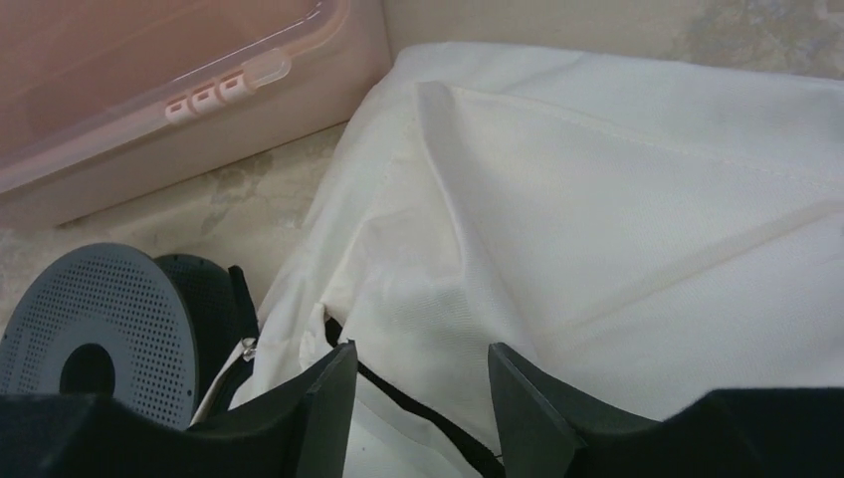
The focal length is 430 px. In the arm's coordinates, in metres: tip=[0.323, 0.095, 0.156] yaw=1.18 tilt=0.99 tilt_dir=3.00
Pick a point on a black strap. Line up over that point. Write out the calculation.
Black strap: pixel (479, 457)
Spot straight below the gripper: (448, 348)
Error right in the image ≈ 0.010 m
Error up in the image ≈ -0.041 m
Image right, in the arm's axes = (cos(yaw), sin(yaw)) = (cos(1.18), sin(1.18)) = (0.381, 0.925)
Image up, in the arm's axes = (-sin(yaw), cos(yaw)) = (-0.925, 0.381)
Move = error right × image right + error up × image up = 0.010 × (0.381, 0.925) + (-0.041) × (-0.925, 0.381) = (0.042, -0.006) m
New position = tip + move = (0.323, 0.095) + (0.042, -0.006) = (0.365, 0.089) m
Length of the move = √(0.042² + (-0.006)²) = 0.042 m
Lined up before the move (within 0.02 m)? 0.042 ≥ 0.02, so no
